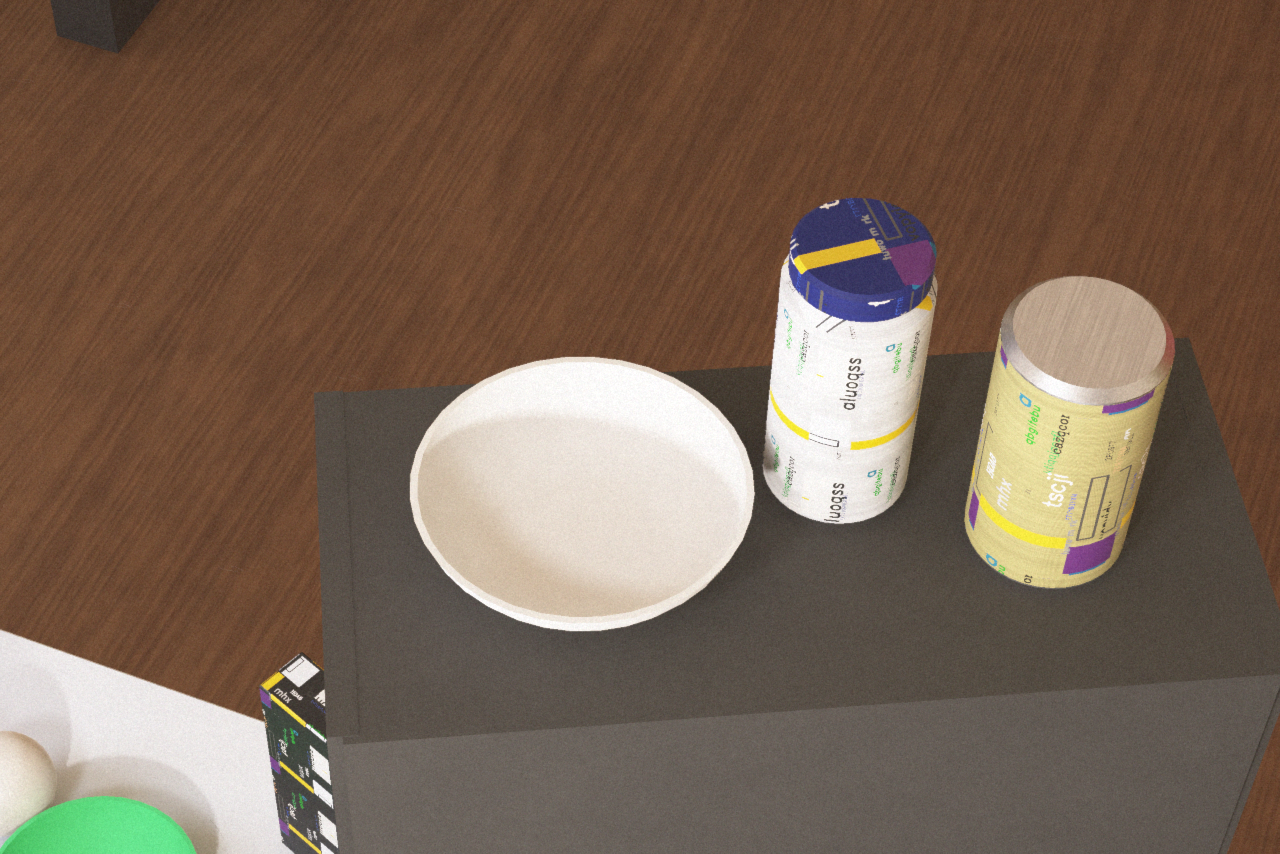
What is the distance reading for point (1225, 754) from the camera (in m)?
1.08

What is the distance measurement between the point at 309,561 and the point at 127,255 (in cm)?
49.1

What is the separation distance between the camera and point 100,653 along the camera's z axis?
2573 mm

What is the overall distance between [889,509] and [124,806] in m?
0.74

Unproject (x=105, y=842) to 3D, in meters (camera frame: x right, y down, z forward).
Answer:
(-0.340, 0.265, 1.660)

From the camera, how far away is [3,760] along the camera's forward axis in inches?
64.32

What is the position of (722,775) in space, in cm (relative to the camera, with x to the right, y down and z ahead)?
(3.3, 14.0, 104.7)

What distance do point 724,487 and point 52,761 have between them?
0.76m

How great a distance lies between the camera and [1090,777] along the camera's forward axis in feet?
3.54

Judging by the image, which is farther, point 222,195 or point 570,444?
point 222,195

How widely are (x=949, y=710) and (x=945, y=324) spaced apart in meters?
1.89

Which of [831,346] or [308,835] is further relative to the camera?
[308,835]

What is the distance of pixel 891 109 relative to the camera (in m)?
3.12

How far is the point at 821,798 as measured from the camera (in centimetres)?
106.8

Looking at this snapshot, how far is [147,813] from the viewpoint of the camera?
165.0 centimetres

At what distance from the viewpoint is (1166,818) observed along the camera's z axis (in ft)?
3.64

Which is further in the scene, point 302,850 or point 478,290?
point 478,290
